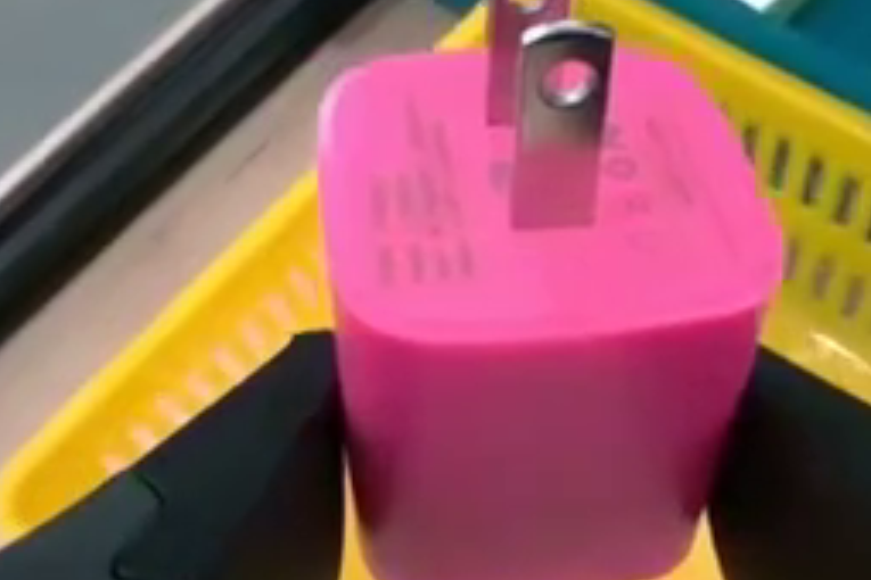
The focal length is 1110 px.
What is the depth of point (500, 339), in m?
0.079
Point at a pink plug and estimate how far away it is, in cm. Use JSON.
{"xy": [551, 237], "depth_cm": 8.4}
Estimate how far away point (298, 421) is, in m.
0.085
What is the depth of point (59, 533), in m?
0.067
